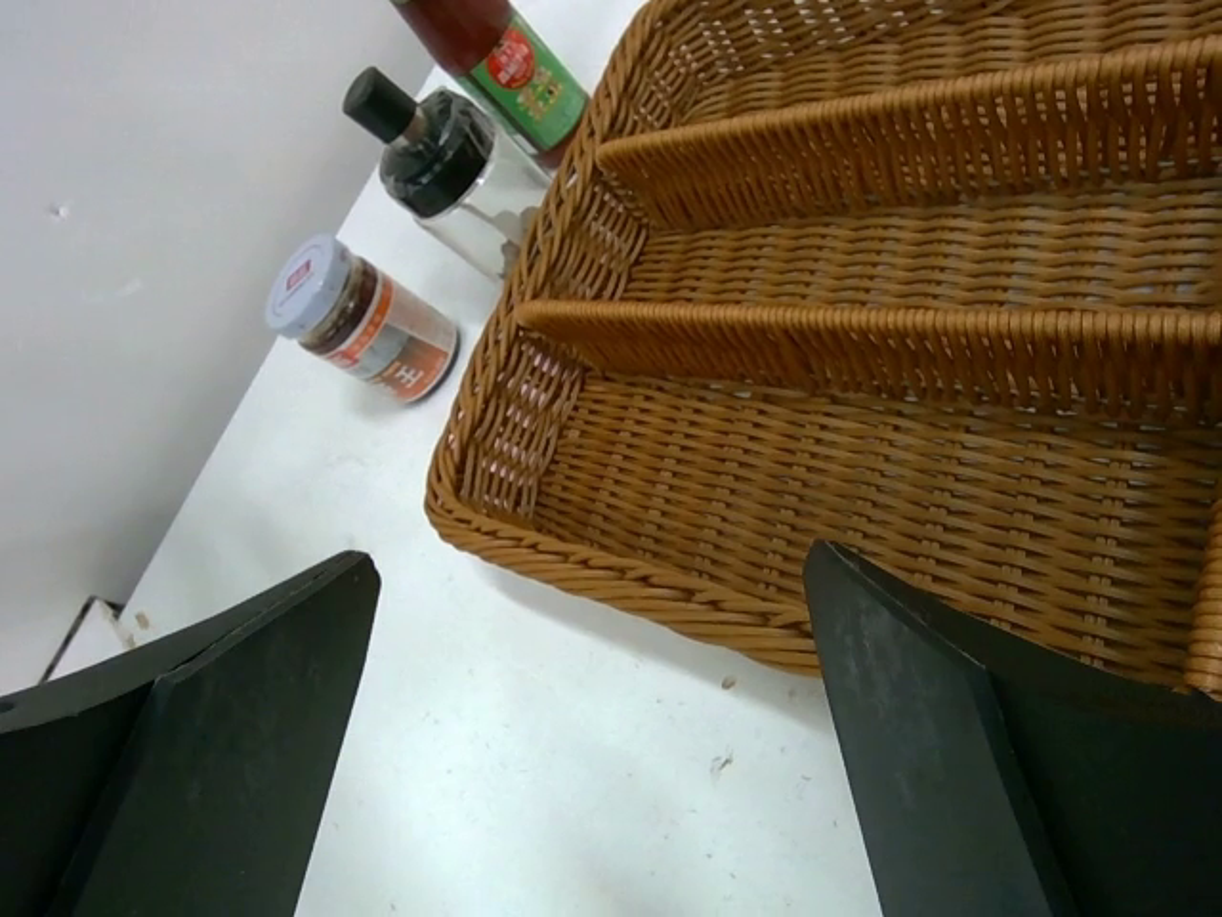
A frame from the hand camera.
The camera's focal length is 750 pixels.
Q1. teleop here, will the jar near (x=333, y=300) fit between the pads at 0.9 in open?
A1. No

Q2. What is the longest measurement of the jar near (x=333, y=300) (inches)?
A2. It's 4 in long.

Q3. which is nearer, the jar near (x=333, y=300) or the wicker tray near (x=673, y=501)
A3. The wicker tray is nearer.

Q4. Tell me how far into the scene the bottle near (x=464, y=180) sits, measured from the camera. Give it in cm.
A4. Roughly 35 cm.

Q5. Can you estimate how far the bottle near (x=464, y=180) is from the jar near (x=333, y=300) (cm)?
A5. Just about 10 cm.

